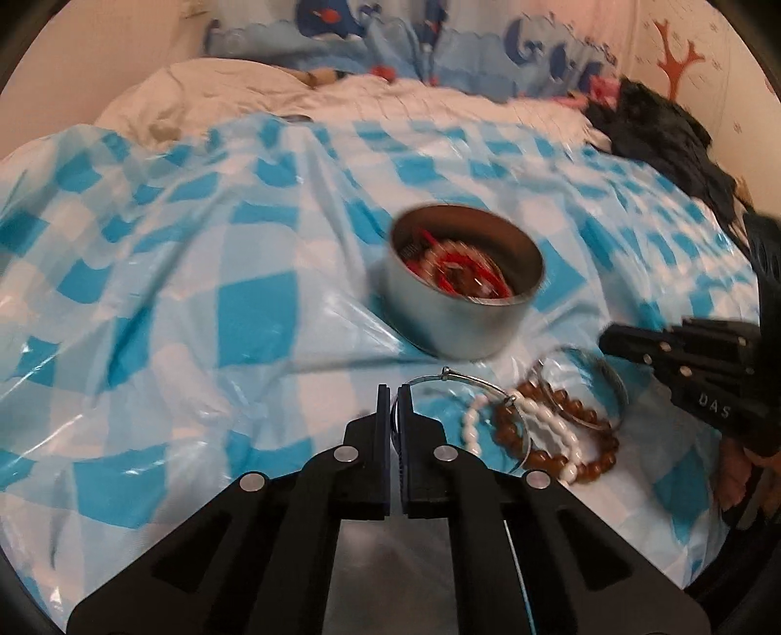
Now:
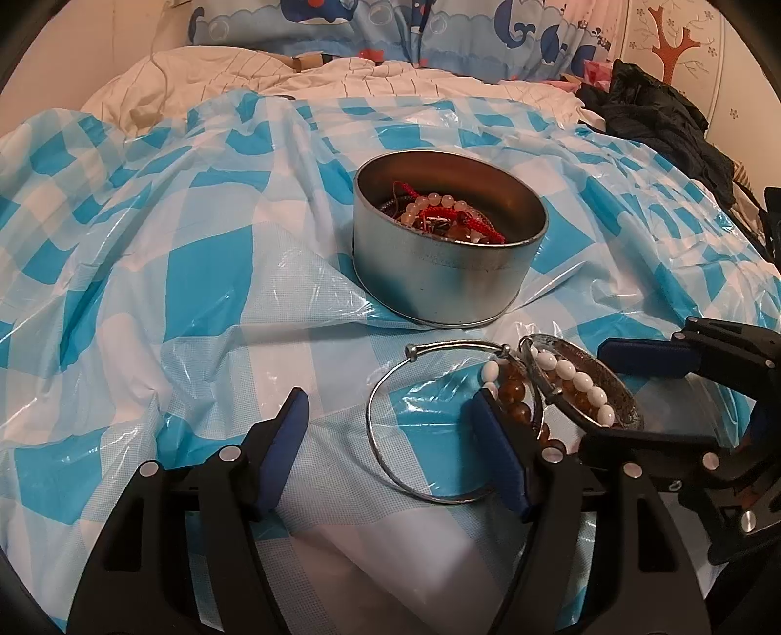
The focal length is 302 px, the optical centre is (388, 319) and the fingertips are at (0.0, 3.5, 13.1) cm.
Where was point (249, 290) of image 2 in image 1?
[295, 328]
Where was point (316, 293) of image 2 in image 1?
[354, 333]
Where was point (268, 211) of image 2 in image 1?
[304, 252]
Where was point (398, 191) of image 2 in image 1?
[419, 238]
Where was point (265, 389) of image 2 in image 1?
[312, 410]
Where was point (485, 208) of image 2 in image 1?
[493, 252]
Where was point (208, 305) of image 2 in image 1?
[258, 338]
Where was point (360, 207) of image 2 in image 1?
[391, 262]
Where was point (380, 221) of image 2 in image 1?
[407, 276]
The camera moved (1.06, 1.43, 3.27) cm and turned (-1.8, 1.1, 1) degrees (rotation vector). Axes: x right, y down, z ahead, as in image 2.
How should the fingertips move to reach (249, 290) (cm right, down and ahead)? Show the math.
Match in image 1: (295, 328)
Lens distortion: too large to triangulate
Depth by eye ≈ 13.0 cm
Right of the camera ≈ -6.5 cm
Down from the camera ≈ -1.3 cm
From the fingertips = (right, down, depth) - fingertips = (-6.5, -1.3, 13.0) - (0.0, 3.5, 13.1) = (-6.5, -4.8, -0.1) cm
Would the fingertips close on that exact spot? no
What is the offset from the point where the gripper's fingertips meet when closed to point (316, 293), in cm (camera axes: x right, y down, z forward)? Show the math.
Match in image 1: (354, 333)
Lens distortion: small
Corrected for the turn = (354, 333) rotated by (1.8, -1.1, -1) degrees = (348, 324)
Disparity in x = 348 - 316 = 32 px
Pixels from centre = 348 - 388 = -40 px
Depth = (focal length · move right - pixels from centre · move ahead) / disparity = (302 · 1.06 - (-40) · 3.27) / 32 = (320.12 - (-130.8)) / 32 = 450.92 / 32 = 14.1 cm
Right of the camera = (x - centre x) · depth / focal length = (316 - 388) · 14.1 / 302 = -3.4 cm
Down from the camera = (y - centre y) · depth / focal length = (293 - 319) · 14.1 / 302 = -1.2 cm
From the fingertips = (right, down, depth) - fingertips = (-3.4, -1.2, 14.1) - (0.0, 3.5, 13.1) = (-3.4, -4.7, 1.0) cm
Would the fingertips close on that exact spot? no
